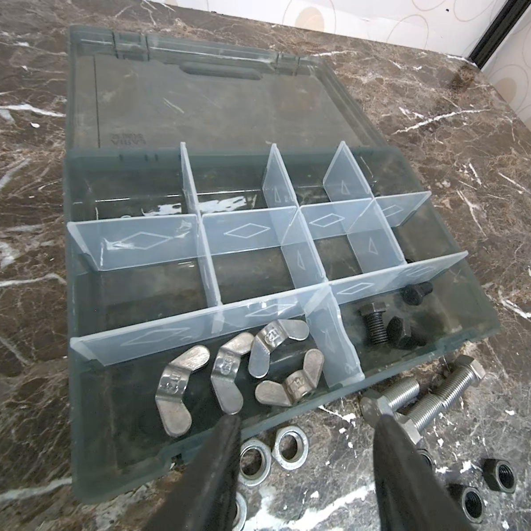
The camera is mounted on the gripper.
Q1. Scanning the photo from the right edge inward, does the black nut seen at [499, 474] show up later than the lid seen at [159, 91]?
A1. no

Q2. Looking from the camera, on which side of the black nut seen at [499, 474] would you find the lid seen at [159, 91], right or left?
A2. left

